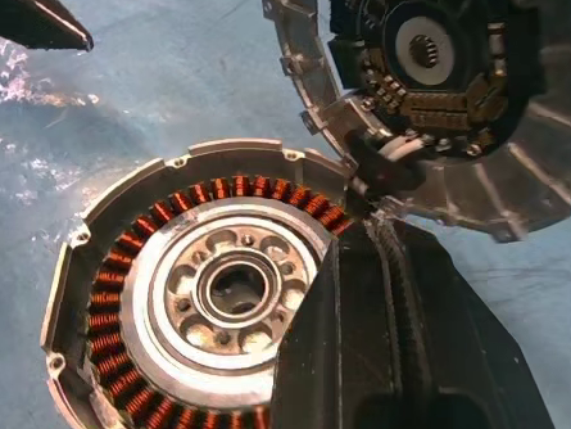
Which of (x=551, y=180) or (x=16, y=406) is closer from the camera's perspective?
(x=551, y=180)

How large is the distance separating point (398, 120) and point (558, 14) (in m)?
0.053

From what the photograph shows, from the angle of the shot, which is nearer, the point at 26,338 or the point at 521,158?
the point at 521,158

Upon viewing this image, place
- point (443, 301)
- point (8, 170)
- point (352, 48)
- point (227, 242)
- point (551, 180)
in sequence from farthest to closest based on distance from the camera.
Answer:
1. point (8, 170)
2. point (227, 242)
3. point (352, 48)
4. point (551, 180)
5. point (443, 301)

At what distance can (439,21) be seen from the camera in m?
0.102

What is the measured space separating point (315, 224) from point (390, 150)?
34mm

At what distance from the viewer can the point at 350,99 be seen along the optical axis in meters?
0.136

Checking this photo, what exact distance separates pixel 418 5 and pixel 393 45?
1.4 cm

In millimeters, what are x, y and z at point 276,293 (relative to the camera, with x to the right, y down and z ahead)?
(-2, 21, 140)

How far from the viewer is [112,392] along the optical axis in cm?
13.0

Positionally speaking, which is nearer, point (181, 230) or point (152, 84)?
point (181, 230)

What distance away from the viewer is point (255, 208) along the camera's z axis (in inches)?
6.13

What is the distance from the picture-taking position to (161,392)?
0.427 ft

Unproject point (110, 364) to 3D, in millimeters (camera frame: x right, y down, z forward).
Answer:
(-44, 38, 134)

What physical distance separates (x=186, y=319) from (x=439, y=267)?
0.270 feet

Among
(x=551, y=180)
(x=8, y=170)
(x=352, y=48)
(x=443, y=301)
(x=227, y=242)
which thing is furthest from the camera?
(x=8, y=170)

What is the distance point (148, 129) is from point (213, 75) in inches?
1.54

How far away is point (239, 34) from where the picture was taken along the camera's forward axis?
237mm

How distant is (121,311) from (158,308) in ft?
0.034

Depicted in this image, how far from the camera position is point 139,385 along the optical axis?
13.2cm

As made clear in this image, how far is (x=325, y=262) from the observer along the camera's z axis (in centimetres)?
8.4

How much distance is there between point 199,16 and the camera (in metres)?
0.245

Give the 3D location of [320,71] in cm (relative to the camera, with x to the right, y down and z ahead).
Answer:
(1.0, -4.0, 13.8)
